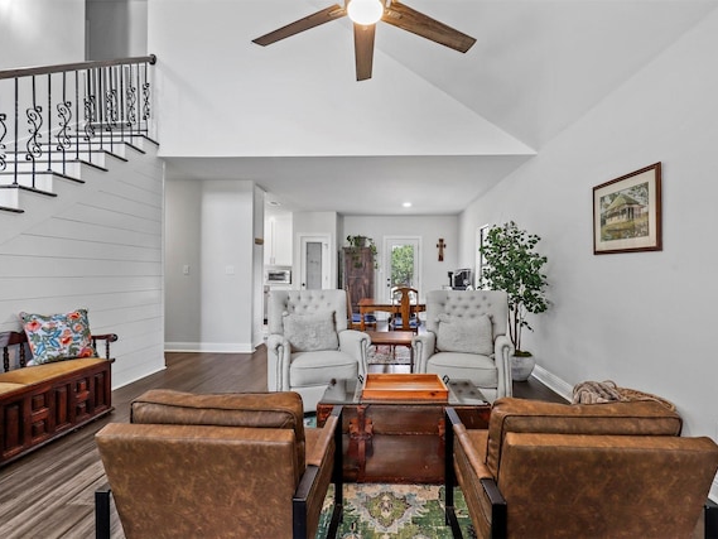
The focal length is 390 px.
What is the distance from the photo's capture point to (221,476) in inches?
43.8

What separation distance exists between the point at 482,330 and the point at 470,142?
207 centimetres

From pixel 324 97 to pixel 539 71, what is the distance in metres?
2.17

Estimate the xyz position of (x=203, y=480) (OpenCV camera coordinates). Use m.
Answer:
(-0.43, 0.59, 1.12)

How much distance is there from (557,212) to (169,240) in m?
4.95

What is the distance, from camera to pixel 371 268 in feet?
28.9

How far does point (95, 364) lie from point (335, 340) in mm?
1833

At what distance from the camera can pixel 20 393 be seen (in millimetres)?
2456

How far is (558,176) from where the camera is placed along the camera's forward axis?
3.70 m

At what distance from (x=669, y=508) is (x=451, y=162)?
12.8 ft

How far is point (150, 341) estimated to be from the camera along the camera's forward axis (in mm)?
4519

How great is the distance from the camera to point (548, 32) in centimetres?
269

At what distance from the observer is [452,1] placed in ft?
9.34

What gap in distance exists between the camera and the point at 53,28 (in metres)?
4.66

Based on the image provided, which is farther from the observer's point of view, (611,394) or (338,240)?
(338,240)

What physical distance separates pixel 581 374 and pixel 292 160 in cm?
360

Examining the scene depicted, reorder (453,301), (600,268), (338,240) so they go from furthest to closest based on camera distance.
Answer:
(338,240)
(453,301)
(600,268)

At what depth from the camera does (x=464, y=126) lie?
417 cm

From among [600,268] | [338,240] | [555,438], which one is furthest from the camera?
[338,240]

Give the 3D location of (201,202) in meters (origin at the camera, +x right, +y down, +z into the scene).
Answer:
(-2.18, -0.93, 5.57)

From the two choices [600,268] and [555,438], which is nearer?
[555,438]

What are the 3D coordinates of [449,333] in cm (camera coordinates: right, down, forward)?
(80, 56, 341)

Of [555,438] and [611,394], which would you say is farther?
[611,394]
